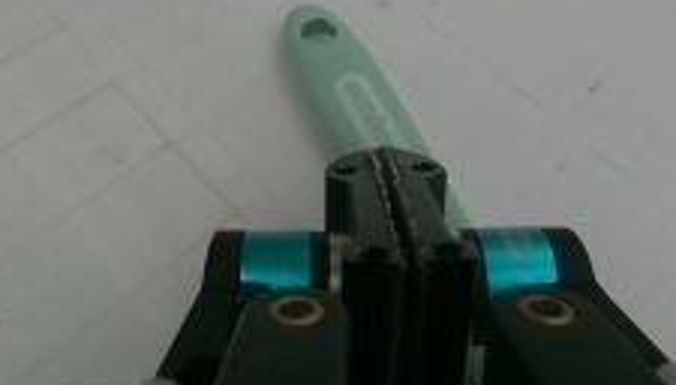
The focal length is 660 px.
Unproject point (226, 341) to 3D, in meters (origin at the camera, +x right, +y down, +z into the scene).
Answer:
(-0.013, 0.017, 0.075)

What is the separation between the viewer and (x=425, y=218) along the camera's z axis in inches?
3.21

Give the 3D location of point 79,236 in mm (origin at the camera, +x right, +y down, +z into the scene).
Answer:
(-45, 8, 112)

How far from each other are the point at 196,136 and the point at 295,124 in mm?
19

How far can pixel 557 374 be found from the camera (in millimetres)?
61

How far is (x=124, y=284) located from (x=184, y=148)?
28 millimetres

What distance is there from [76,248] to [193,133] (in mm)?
30

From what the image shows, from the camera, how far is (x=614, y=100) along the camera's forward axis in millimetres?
132

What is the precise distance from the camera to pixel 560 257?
8.1cm

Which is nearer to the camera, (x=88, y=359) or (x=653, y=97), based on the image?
(x=88, y=359)

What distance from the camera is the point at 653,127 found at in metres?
0.129

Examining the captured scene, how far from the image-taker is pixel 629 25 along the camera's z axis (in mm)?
142

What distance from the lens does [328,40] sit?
0.133m

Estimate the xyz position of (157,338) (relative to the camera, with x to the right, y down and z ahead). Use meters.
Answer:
(-0.029, 0.023, 0.104)

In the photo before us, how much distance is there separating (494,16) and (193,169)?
0.237 feet

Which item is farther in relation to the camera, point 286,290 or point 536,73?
point 536,73

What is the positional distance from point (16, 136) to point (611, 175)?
0.112 meters

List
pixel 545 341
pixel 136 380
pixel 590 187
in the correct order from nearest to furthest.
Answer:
pixel 545 341, pixel 136 380, pixel 590 187

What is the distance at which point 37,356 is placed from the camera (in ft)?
0.333

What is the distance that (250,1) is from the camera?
140 millimetres

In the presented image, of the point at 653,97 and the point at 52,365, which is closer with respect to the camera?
the point at 52,365

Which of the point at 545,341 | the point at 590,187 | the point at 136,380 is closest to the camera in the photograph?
the point at 545,341

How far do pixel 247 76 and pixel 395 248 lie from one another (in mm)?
65
